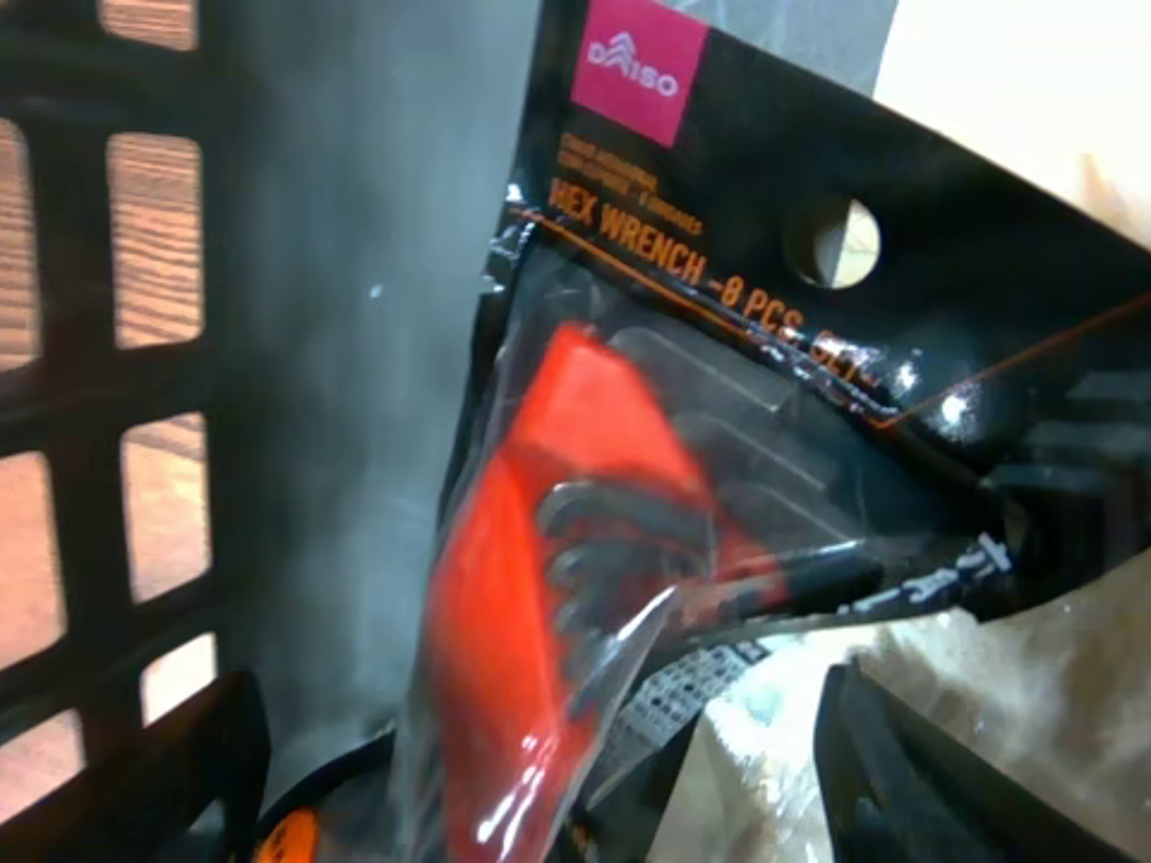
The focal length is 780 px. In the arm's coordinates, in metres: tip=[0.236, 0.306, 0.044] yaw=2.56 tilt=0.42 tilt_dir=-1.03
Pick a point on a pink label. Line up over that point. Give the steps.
Pink label: pixel (643, 39)
Spot straight below the gripper: (537, 708)
Gap right in the image ≈ 0.006 m
Gap up in the image ≈ 0.076 m
Image right, in the arm's axes = (cos(yaw), sin(yaw)) = (cos(2.56), sin(2.56)) = (-0.836, 0.549)
Image up, in the arm's axes = (-sin(yaw), cos(yaw)) = (-0.549, -0.836)
Move = gap right · image right + gap up · image up = 0.006 · (-0.836, 0.549) + 0.076 · (-0.549, -0.836) = (-0.047, -0.060) m
Goal = tip + move = (0.236, 0.306) + (-0.047, -0.060) = (0.189, 0.246) m
Length of the move = √((-0.047)² + (-0.060)²) = 0.076 m
Already lined up (within 0.02 m)? 0.076 ≥ 0.02, so no
